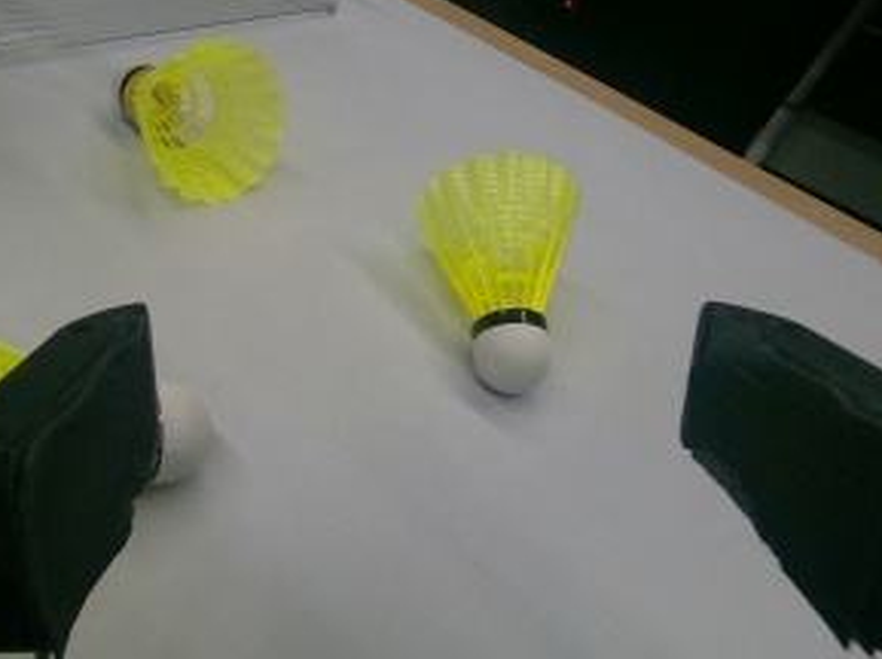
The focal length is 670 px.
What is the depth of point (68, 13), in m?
0.338
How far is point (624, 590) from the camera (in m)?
0.188
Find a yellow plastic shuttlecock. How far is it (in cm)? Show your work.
Position in the image: (498, 199)
Opposite edges: (473, 339), (509, 154)
Size in the image = √((509 − 473)² + (339 − 154)²) = 188 px
Actual size ≈ 6.8 cm
Depth = focal length × actual size / size in the image = 670 × 6.8 / 188 = 24.2 cm
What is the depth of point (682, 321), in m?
0.290
